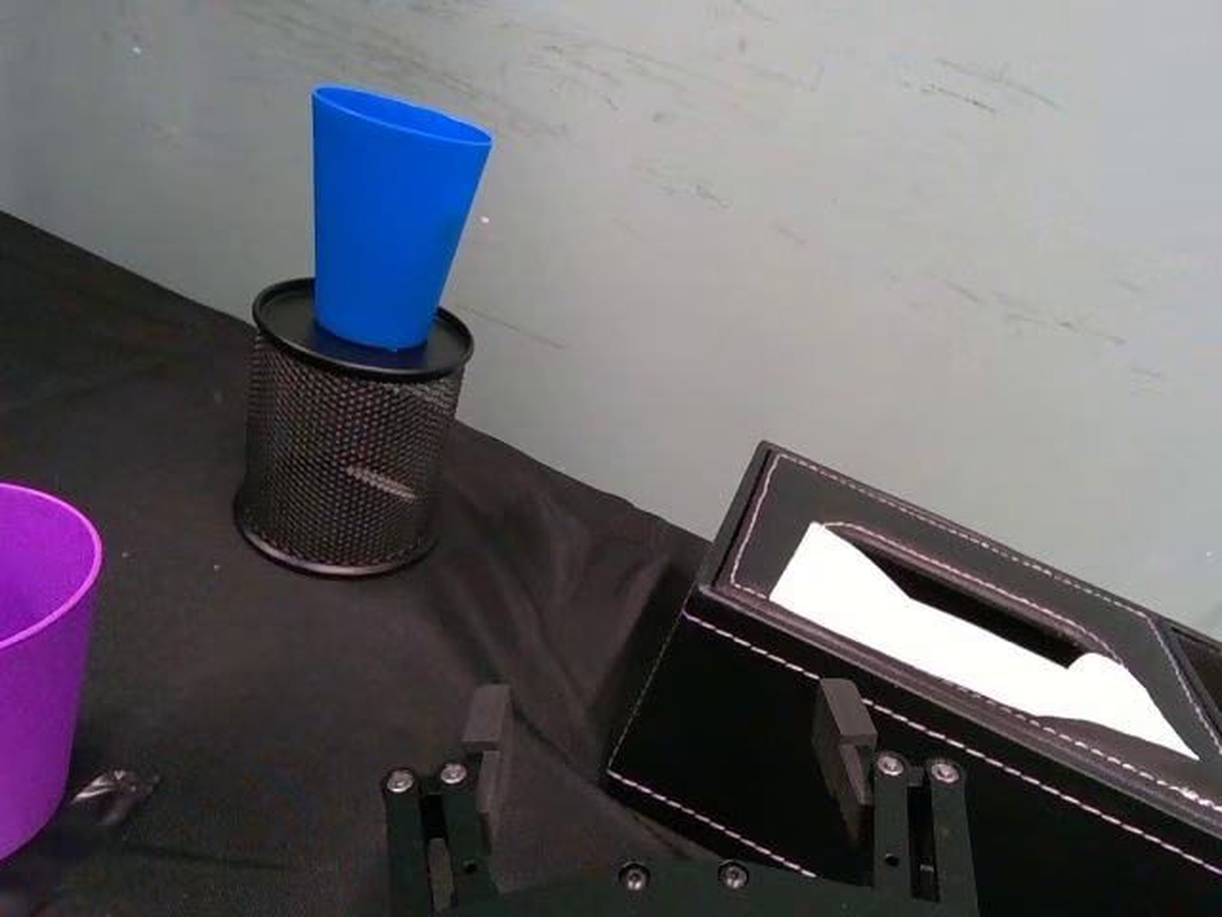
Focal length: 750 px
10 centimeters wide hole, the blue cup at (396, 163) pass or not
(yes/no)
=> yes
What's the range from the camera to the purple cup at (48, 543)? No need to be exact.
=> 19 centimeters
